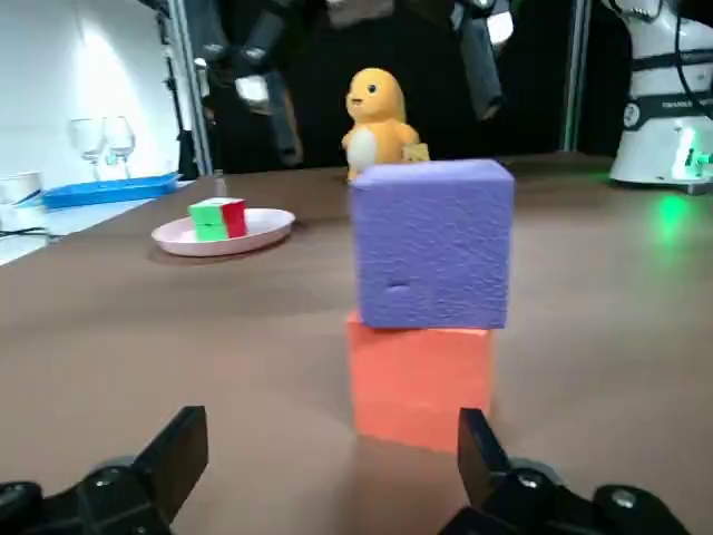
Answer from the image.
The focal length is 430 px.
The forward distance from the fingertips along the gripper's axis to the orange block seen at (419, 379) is 3 centimetres.
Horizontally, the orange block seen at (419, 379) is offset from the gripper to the right.
